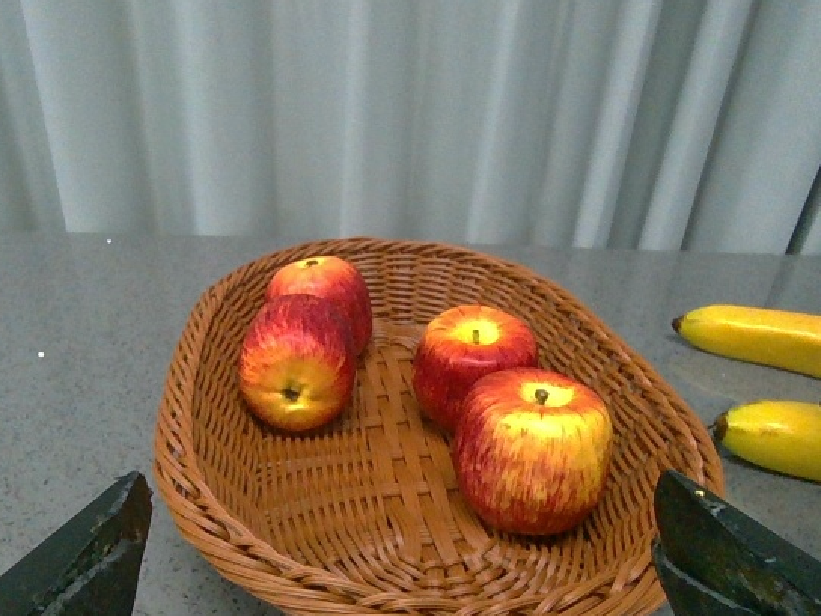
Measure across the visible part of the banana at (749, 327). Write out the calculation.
True span ≈ 3.9 cm
Edges: (744, 360), (752, 308)
Span in the image = √((752 - 744)² + (360 - 308)²) = 53 px
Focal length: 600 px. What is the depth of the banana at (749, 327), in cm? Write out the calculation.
Depth = focal length × true span / span in the image = 600 × 3.9 / 53 = 44.2 cm
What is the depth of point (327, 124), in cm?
62.7
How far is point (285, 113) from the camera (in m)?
0.639
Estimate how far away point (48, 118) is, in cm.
60.6
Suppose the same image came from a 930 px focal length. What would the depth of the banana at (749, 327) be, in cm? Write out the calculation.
Depth = focal length × true span / span in the image = 930 × 3.9 / 53 = 68.4 cm
